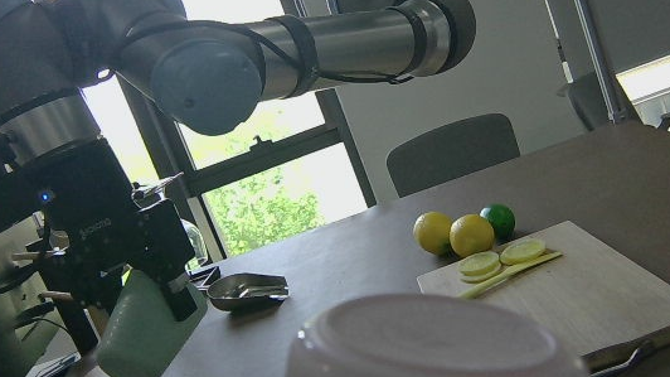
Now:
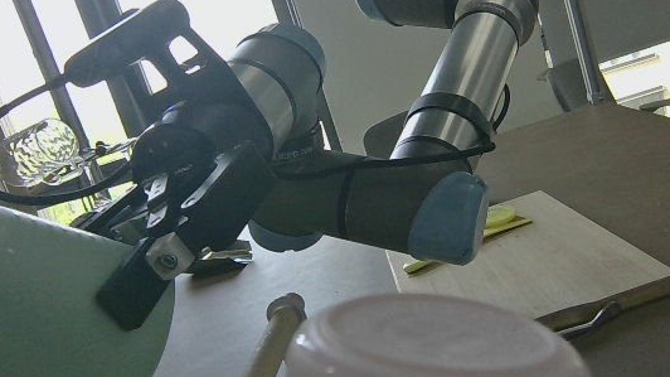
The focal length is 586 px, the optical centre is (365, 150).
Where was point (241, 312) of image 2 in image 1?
[283, 351]
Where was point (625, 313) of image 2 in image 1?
[659, 351]
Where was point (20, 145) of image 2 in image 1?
hidden
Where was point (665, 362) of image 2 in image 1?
out of view
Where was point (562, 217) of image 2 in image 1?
[591, 250]
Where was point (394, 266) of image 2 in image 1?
hidden
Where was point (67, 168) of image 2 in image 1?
hidden
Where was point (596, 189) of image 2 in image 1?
[623, 218]
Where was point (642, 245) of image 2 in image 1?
out of view
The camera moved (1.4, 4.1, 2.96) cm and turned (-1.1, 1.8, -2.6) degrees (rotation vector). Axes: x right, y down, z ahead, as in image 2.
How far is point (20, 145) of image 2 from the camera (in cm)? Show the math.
Same point in image 1: hidden, so can't triangulate
Depth ≈ 85.3 cm
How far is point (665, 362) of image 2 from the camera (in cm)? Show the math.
Same point in image 1: out of view, so can't triangulate
Depth ≈ 42.6 cm
